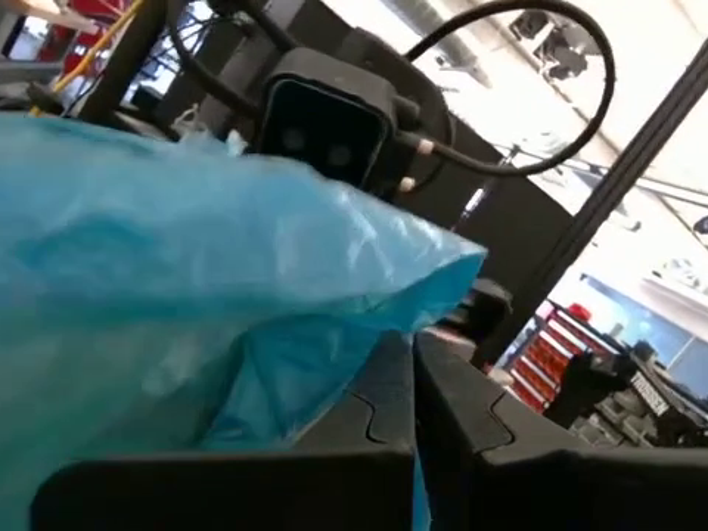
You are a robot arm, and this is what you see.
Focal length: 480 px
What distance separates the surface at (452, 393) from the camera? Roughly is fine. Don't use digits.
seven centimetres
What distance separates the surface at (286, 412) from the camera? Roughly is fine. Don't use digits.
eleven centimetres
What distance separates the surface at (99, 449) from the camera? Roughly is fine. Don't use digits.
ten centimetres
